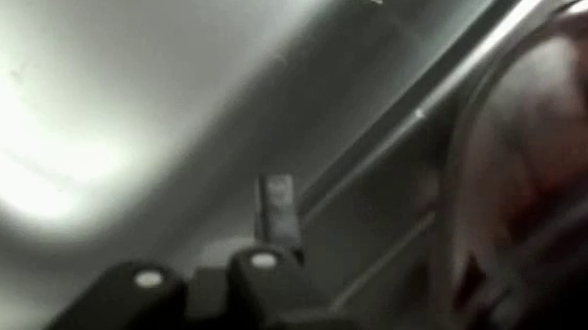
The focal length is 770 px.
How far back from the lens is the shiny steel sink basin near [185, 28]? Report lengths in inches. approximately 14.1 inches
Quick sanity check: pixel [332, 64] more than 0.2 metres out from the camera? yep
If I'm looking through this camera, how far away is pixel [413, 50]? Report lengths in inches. approximately 13.6 inches
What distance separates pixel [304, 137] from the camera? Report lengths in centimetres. approximately 36.0 centimetres
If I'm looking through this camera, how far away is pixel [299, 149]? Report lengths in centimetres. approximately 36.0 centimetres
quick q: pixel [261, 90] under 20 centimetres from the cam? nope
